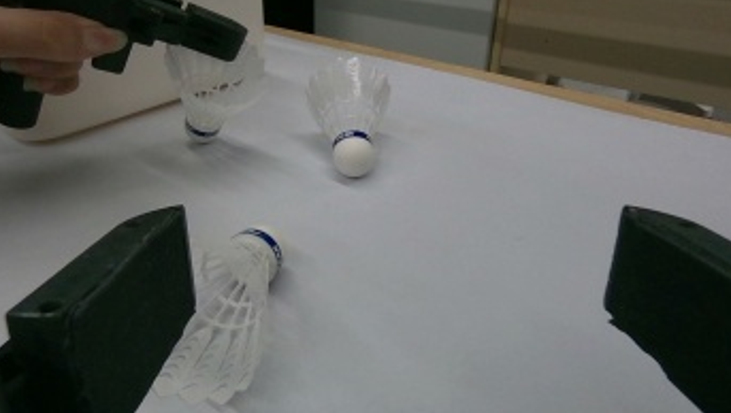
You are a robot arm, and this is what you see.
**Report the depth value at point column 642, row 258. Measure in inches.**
3.4 inches or so.

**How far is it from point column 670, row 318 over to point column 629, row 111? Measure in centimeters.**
About 44.5 centimeters.

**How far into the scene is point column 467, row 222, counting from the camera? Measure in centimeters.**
That's 25.8 centimeters.

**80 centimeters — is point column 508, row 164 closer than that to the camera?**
Yes

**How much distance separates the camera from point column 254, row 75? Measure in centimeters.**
30.6 centimeters or so.

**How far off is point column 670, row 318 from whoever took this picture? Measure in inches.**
Looks like 3.2 inches.

